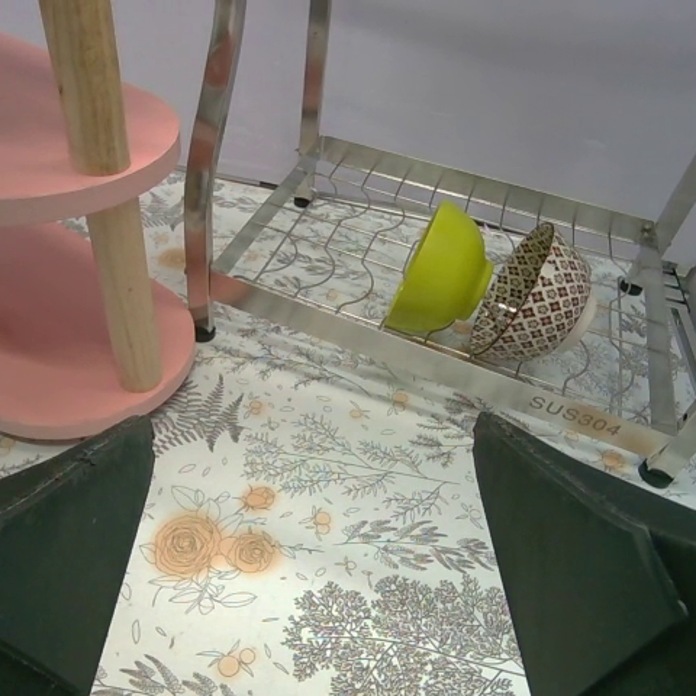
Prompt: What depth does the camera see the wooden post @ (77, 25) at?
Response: Roughly 24.2 cm.

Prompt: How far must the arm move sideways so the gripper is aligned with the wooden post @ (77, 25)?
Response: 10.3 cm to the left.

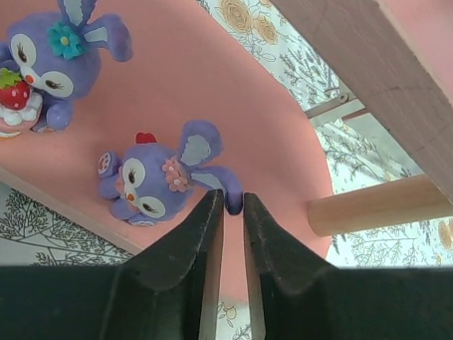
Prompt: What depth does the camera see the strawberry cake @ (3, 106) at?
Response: Roughly 15.5 cm.

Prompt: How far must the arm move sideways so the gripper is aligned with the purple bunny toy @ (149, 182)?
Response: 3.5 cm to the left.

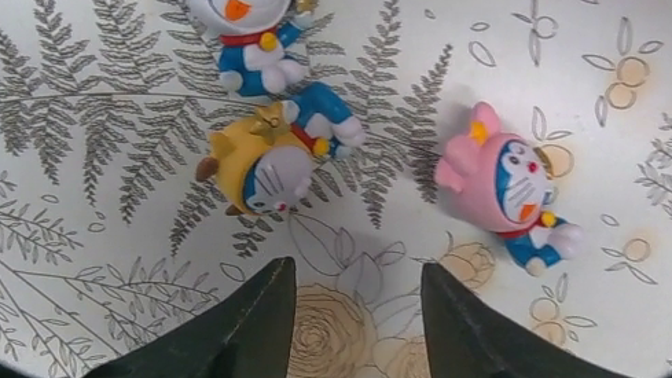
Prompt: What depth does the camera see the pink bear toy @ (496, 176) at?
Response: Roughly 14.6 cm.

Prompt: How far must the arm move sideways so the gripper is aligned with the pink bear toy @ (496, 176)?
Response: 3.8 cm to the right.

